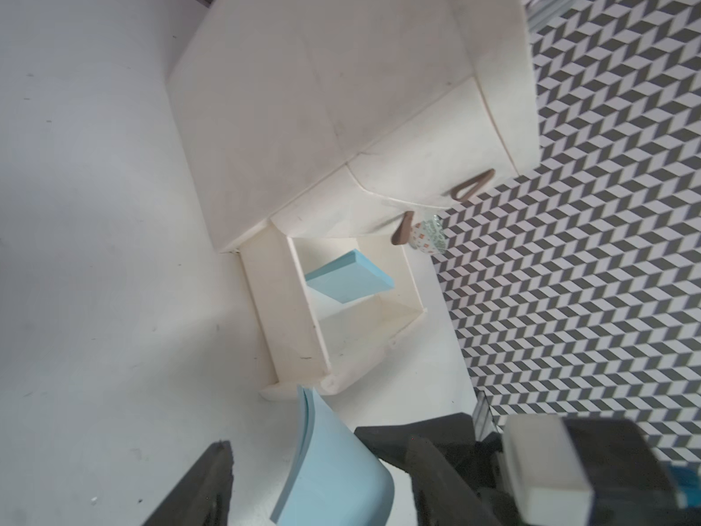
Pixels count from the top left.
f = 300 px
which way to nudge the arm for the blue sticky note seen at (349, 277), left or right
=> Right.
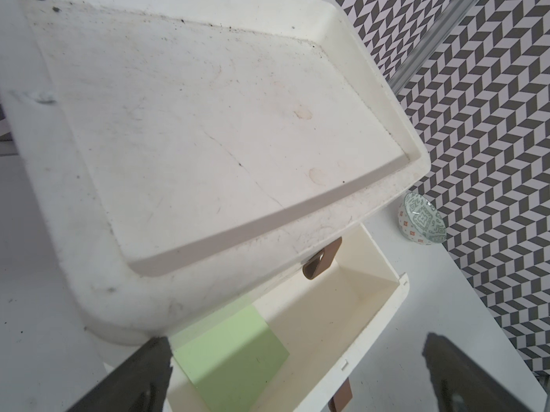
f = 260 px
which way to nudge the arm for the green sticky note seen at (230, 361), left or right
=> Left.
